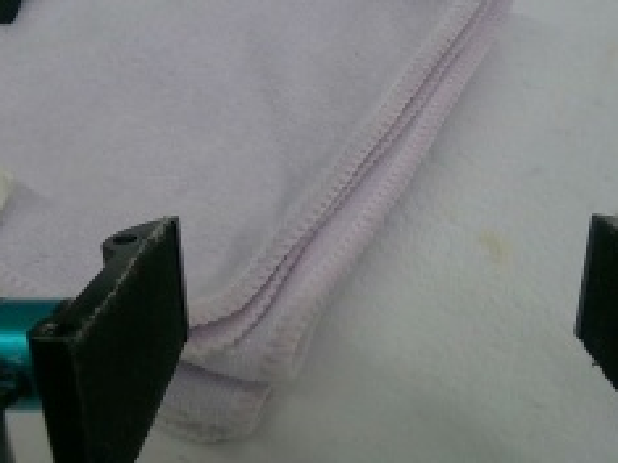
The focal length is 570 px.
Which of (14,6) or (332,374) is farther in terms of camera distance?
(14,6)

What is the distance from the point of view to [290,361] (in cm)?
14.0

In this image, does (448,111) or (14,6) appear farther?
(14,6)

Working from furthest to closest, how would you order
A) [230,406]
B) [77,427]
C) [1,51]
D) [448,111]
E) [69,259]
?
1. [1,51]
2. [448,111]
3. [69,259]
4. [230,406]
5. [77,427]

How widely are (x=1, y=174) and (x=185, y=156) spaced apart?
2.10 inches

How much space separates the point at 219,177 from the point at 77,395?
117 millimetres

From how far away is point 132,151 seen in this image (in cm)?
18.6

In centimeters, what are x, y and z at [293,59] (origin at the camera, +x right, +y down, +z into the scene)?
(-0.5, -6.1, 20.1)

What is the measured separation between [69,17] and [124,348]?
19.2 centimetres

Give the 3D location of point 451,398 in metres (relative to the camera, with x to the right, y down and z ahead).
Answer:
(0.034, 0.040, 0.135)

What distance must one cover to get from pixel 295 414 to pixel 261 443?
0.40 inches

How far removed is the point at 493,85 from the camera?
201mm

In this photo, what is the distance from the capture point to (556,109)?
0.629 ft

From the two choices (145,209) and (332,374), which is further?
(145,209)

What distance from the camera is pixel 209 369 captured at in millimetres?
141

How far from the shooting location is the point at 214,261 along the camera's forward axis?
0.158m

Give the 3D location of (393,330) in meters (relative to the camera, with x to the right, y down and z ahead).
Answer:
(0.022, 0.025, 0.147)

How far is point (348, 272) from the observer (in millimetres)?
157

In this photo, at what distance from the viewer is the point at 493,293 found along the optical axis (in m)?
0.151

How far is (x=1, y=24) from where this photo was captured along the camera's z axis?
0.740ft

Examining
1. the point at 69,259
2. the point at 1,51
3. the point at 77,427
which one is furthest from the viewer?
the point at 1,51

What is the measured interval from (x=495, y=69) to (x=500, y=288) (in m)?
0.093

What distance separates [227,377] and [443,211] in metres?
0.078
